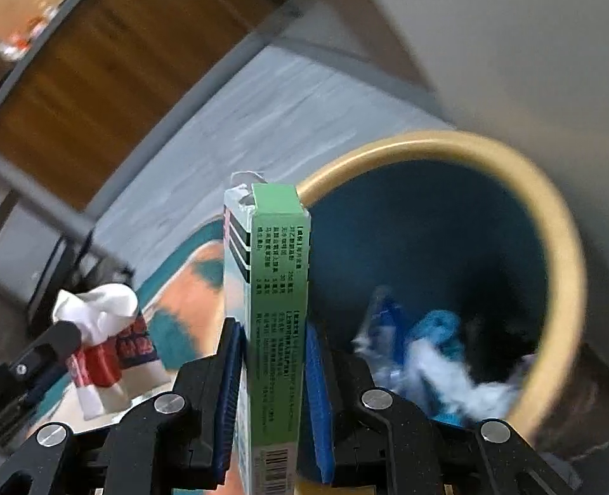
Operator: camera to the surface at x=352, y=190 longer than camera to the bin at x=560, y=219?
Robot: Yep.
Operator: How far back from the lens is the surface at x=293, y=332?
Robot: 0.117 metres.
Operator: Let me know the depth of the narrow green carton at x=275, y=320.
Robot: 0.114 metres.
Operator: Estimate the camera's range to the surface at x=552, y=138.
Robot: 0.178 metres.
